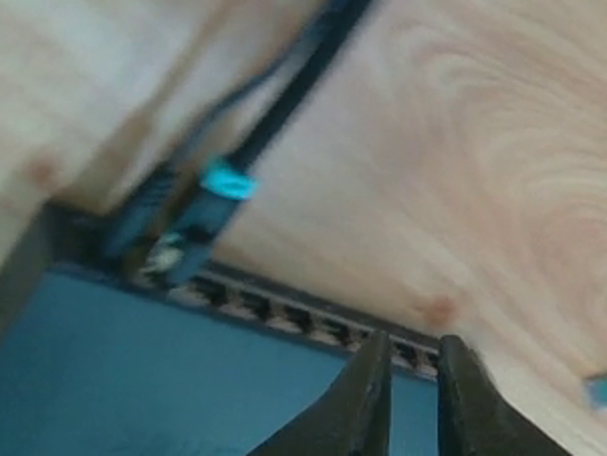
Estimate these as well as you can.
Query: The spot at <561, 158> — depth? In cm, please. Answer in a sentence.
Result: The camera is separated from the spot at <561, 158> by 22.7 cm.
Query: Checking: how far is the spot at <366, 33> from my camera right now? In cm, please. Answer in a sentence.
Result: The camera sees the spot at <366, 33> at a depth of 18.5 cm.
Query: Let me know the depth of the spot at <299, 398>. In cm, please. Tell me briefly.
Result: The scene depth at the spot at <299, 398> is 22.8 cm.
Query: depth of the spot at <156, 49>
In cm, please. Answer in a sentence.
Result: Relative to the camera, the spot at <156, 49> sits at a depth of 17.6 cm.
